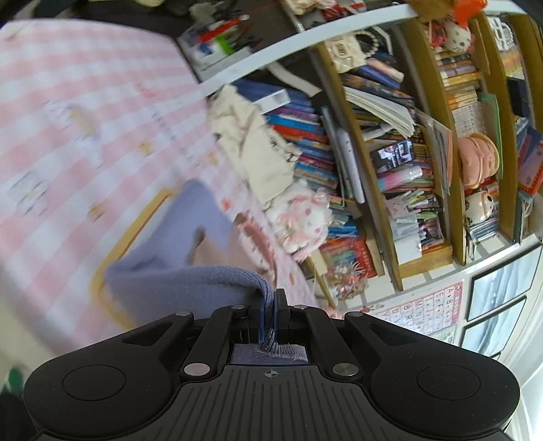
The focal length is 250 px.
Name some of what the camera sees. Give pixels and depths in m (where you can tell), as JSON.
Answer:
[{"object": "crowded wooden bookshelf", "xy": [390, 163], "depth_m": 0.688}, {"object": "two-tone knitted sweater", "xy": [190, 271]}]

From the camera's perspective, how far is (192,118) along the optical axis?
1.518 ft

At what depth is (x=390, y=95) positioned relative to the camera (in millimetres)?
580

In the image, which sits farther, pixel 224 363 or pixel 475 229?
pixel 475 229

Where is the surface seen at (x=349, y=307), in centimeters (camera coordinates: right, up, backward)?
(31.6, -29.7, -97.6)

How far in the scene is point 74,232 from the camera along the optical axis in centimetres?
17.6

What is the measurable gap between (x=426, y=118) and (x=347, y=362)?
755mm

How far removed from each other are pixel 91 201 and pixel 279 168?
521 millimetres

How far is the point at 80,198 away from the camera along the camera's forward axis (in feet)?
0.63

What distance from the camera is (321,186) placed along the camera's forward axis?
783mm

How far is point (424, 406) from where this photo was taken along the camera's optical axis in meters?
0.04

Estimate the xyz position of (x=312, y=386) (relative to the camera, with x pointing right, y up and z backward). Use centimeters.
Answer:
(1.0, -3.7, -5.3)

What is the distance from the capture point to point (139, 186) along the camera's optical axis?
277mm

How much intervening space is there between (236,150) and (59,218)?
0.47 metres

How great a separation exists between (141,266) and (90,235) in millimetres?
62

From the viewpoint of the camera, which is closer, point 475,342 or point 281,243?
point 281,243

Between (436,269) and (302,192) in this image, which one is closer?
(302,192)

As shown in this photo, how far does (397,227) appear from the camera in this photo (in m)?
0.74
